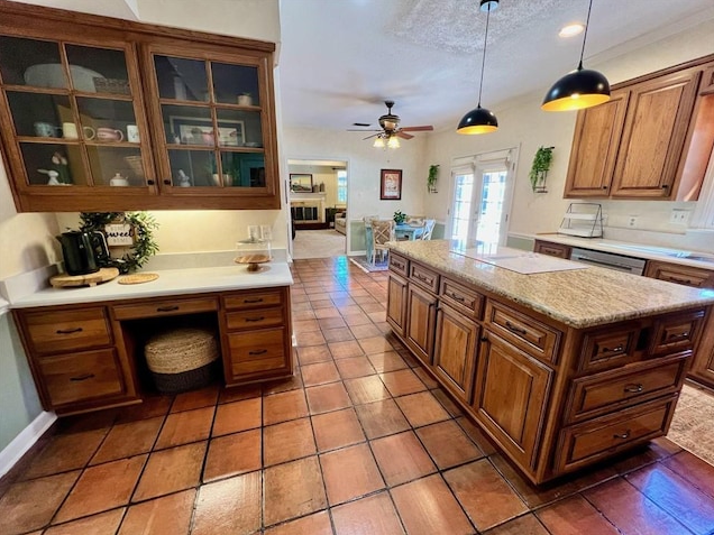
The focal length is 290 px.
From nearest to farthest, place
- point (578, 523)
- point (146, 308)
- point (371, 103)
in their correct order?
point (578, 523) < point (146, 308) < point (371, 103)

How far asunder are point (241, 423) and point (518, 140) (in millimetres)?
4728

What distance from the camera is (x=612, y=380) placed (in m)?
1.32

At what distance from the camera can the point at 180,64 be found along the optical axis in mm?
1765

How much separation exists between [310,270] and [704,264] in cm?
468

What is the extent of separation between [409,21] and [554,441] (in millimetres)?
2967

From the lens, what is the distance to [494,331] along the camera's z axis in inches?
61.3

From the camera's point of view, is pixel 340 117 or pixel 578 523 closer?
pixel 578 523

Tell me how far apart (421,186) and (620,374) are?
19.3ft

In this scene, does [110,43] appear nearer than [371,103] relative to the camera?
Yes

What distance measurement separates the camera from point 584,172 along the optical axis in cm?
305

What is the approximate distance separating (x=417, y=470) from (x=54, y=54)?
3.01m

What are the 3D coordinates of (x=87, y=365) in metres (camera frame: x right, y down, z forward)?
(-1.69, 0.61, 1.80)

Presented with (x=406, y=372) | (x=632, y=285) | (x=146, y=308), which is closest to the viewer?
(x=632, y=285)

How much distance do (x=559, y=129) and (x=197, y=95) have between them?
394 centimetres

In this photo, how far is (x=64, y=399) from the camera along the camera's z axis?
1.80 m

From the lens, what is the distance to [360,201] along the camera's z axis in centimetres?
636

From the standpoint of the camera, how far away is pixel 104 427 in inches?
70.5

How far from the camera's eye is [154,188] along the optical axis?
1.84 metres

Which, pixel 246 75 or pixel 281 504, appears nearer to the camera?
pixel 281 504

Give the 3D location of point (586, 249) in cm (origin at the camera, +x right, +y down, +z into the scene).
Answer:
(221, -17, 278)

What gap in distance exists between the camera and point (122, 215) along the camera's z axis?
2038mm

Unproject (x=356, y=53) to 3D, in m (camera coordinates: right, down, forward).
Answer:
(-0.01, -2.09, 2.79)
